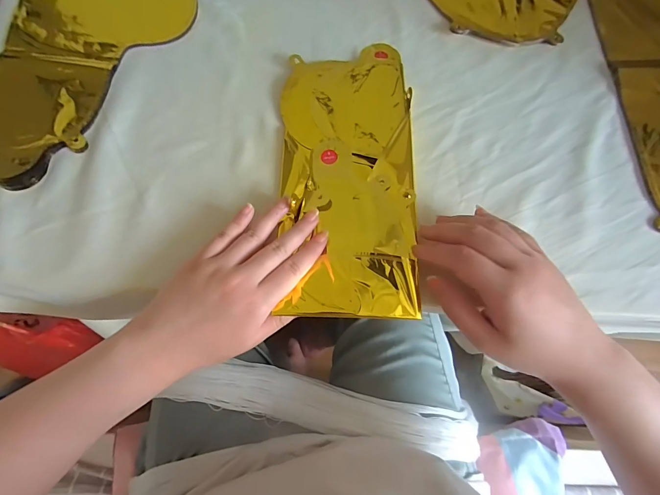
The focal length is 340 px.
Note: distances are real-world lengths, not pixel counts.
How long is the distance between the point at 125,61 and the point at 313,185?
9.50 inches

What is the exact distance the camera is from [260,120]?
33.8 cm

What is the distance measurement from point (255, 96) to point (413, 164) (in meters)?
0.172

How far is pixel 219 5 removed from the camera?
377mm

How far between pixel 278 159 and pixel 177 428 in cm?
36.1

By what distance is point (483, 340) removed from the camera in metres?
0.247

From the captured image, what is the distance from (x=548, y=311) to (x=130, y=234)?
1.105 feet

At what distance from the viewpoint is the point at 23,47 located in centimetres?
35.3

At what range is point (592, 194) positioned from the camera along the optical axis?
0.319m

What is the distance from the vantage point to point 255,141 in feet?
1.088

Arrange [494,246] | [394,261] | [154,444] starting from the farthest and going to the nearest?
[154,444]
[394,261]
[494,246]

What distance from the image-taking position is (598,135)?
0.337 metres

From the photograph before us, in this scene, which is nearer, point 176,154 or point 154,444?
point 176,154

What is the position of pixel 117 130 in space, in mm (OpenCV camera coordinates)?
(-204, -112, 328)

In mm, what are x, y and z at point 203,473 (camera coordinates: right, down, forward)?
(-150, 268, 405)

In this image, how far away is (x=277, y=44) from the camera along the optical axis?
36.5 centimetres

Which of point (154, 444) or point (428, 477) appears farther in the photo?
point (154, 444)

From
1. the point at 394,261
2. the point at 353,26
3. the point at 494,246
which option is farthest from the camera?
the point at 353,26

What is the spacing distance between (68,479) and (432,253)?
2.130 feet

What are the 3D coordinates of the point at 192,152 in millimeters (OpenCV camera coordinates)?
(-131, -90, 325)

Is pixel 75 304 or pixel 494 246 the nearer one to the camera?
pixel 494 246

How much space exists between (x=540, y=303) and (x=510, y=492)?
0.427 m

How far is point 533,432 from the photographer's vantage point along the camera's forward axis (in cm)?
55.1
